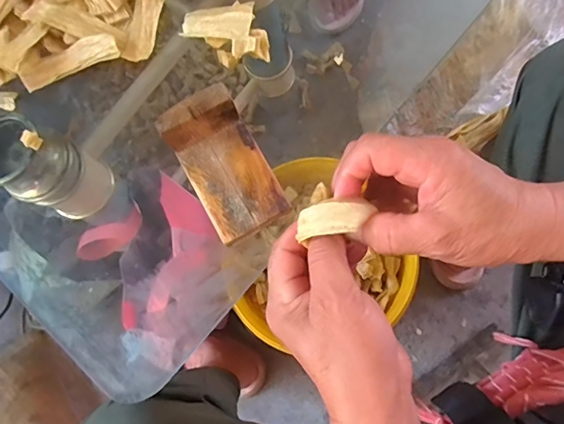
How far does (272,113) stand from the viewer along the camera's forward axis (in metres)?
0.881

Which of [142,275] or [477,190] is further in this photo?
[142,275]

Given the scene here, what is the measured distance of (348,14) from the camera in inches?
35.01

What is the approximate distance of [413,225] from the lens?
0.252 metres

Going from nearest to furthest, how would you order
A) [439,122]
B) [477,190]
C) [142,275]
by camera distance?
[477,190], [142,275], [439,122]

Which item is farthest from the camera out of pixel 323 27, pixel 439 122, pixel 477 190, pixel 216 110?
pixel 323 27

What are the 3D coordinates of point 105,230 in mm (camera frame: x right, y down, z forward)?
(-235, 25, 607)

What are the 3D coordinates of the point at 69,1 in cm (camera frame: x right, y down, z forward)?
(-19.9, -19.7, 42.7)

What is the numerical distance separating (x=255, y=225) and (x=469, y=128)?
376 millimetres

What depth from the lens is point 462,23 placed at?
1.303ft

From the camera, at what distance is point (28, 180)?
0.467m

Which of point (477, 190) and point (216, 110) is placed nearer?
point (477, 190)

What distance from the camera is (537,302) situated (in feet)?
0.932

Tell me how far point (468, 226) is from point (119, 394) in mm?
289

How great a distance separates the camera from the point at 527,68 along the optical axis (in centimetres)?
42.9

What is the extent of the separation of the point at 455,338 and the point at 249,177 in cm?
56.6

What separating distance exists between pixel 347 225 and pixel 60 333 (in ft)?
0.889

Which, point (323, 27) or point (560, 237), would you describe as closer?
point (560, 237)

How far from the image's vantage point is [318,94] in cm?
88.9

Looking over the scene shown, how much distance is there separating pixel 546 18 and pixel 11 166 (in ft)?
2.287

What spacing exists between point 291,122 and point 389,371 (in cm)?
68.8

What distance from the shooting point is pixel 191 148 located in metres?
0.381

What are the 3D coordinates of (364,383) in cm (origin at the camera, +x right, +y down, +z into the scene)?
(4.3, 8.9, 23.8)
